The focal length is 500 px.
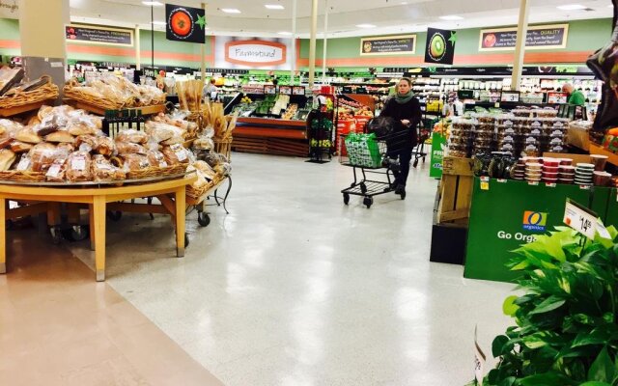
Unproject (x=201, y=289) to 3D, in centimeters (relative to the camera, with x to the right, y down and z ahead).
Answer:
(-74, 66, 340)

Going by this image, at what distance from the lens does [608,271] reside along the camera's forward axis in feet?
3.56

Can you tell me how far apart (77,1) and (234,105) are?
9.52 metres

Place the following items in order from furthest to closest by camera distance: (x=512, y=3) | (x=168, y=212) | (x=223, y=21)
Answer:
(x=223, y=21) → (x=512, y=3) → (x=168, y=212)

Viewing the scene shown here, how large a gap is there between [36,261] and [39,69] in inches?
66.8

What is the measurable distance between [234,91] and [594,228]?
14.9m

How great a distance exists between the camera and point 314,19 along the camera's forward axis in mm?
12234

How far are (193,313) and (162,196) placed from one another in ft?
4.71

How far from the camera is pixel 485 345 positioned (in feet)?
5.35

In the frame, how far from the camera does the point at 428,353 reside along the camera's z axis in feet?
8.65

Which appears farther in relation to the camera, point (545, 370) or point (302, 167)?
point (302, 167)

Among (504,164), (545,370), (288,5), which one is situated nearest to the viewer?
(545,370)

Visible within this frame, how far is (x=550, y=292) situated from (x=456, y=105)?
7885mm

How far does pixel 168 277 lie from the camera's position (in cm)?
362

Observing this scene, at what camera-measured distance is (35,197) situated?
11.4 feet

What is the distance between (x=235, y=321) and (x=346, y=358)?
74 cm

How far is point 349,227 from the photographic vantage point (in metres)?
5.20

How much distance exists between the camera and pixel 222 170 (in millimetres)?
5184

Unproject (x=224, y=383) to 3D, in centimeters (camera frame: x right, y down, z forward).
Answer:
(-39, 89, 231)

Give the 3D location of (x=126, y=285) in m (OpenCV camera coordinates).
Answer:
(-1.26, 0.64, 3.45)

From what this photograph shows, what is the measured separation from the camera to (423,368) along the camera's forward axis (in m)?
2.49

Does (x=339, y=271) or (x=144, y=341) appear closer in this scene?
(x=144, y=341)

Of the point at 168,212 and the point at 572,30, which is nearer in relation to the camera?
the point at 168,212
